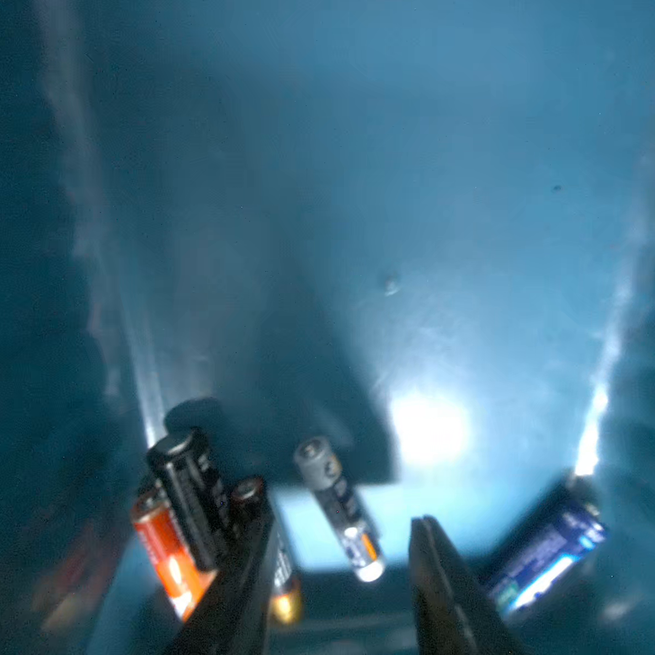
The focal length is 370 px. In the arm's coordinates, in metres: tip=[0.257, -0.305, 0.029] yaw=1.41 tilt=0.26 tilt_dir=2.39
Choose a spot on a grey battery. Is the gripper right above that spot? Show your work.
Grey battery: pixel (342, 503)
Where the gripper would land: (352, 512)
Offset right in the picture ≈ -0.003 m
Offset up in the picture ≈ 0.002 m
Picture right, in the arm's axes = (cos(yaw), sin(yaw)) = (cos(1.41), sin(1.41)) = (0.160, 0.987)
Picture up, in the arm's axes = (-sin(yaw), cos(yaw)) = (-0.987, 0.160)
Move = offset right × picture right + offset up × picture up = -0.003 × (0.160, 0.987) + 0.002 × (-0.987, 0.160) = (-0.002, -0.003) m
Target = tip + move = (0.257, -0.305) + (-0.002, -0.003) = (0.255, -0.308) m
Length of the move = √((-0.002)² + (-0.003)²) = 0.004 m
Lined up (within 0.02 m)? 0.004 < 0.02, so yes
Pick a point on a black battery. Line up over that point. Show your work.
Black battery: pixel (188, 498)
Where the gripper would land: (352, 512)
Offset right in the picture ≈ -0.041 m
Offset up in the picture ≈ 0.012 m
Picture right, in the arm's axes = (cos(yaw), sin(yaw)) = (cos(1.41), sin(1.41)) = (0.160, 0.987)
Picture up, in the arm's axes = (-sin(yaw), cos(yaw)) = (-0.987, 0.160)
Move = offset right × picture right + offset up × picture up = -0.041 × (0.160, 0.987) + 0.012 × (-0.987, 0.160) = (-0.018, -0.039) m
Target = tip + move = (0.257, -0.305) + (-0.018, -0.039) = (0.239, -0.344) m
Length of the move = √((-0.018)² + (-0.039)²) = 0.043 m
Already lined up (within 0.02 m)? 0.043 ≥ 0.02, so no
